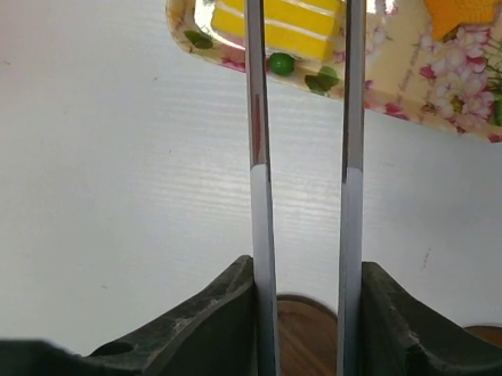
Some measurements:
To get the floral tray @ (479, 82) over to the yellow cake @ (304, 17), would it have to go right or left in the image?
A: left B: right
Answer: A
If the robot picked up the yellow cake @ (304, 17), which way would it have to carry it in the image to reach the floral tray @ (479, 82), down or up?
A: up B: down
Answer: B
